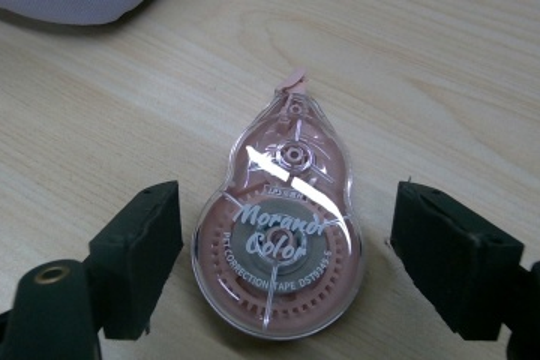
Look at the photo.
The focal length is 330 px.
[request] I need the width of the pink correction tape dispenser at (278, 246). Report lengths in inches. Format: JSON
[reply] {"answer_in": 1.9}
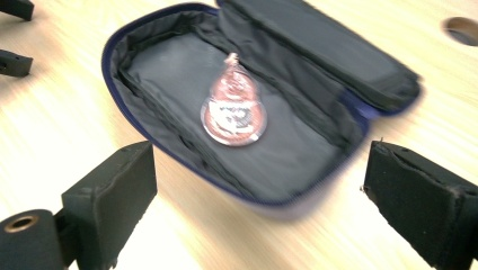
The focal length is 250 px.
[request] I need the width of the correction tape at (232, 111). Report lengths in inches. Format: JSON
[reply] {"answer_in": 2.2}
